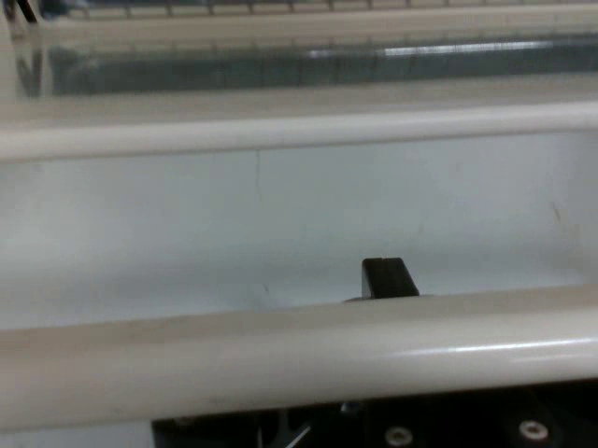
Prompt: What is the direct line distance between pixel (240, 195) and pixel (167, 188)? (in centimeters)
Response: Somewhere around 4.0 centimeters.

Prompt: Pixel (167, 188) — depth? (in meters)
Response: The camera is 0.310 meters from pixel (167, 188).

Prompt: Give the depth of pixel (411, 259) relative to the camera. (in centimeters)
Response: About 30.5 centimeters from the camera.

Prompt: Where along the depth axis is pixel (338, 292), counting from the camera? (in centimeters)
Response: 29.8 centimeters or so.

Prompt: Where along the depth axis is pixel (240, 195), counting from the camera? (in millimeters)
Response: I'd estimate 311 millimeters.

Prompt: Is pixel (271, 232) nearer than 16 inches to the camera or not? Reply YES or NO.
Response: YES

